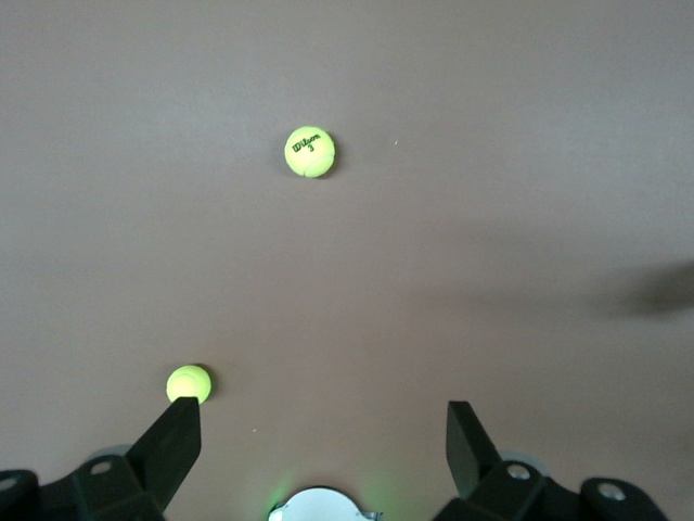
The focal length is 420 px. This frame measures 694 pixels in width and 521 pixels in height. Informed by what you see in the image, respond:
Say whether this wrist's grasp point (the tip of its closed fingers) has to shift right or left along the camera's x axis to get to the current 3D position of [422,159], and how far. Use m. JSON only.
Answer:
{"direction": "right", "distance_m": 0.115}

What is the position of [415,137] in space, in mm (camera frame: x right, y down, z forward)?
(94, -184, 605)

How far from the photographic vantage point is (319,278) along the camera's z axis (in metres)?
0.660

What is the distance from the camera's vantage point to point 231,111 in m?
0.611

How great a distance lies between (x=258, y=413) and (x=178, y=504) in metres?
0.256

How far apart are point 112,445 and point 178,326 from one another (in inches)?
10.78

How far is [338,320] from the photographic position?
67.4 cm

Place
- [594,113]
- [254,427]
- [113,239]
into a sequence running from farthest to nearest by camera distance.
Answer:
[254,427]
[113,239]
[594,113]

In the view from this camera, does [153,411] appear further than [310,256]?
Yes

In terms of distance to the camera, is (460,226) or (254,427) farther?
(254,427)

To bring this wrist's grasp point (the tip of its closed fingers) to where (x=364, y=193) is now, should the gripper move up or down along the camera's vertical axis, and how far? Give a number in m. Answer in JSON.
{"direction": "up", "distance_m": 0.169}

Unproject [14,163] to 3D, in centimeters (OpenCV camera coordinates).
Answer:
(-52.0, -15.8, 64.5)

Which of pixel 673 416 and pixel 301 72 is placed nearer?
pixel 301 72

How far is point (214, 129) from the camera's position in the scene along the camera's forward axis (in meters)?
0.618

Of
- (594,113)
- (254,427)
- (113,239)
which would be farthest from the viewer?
(254,427)

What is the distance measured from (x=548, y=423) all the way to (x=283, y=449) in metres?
0.452

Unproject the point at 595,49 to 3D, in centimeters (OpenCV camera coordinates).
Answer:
(33.4, -29.4, 56.7)

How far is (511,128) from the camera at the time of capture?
595mm

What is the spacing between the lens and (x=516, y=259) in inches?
25.05

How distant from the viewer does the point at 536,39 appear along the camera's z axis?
56.8 centimetres

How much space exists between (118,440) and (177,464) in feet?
2.469

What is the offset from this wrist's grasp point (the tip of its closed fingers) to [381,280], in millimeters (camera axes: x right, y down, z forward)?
(58, -38, 491)

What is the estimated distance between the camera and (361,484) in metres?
0.741

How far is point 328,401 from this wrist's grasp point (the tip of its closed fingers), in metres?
0.568

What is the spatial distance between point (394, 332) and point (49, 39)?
0.669 m

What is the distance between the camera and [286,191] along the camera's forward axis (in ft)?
2.076

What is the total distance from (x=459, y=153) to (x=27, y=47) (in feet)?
2.115
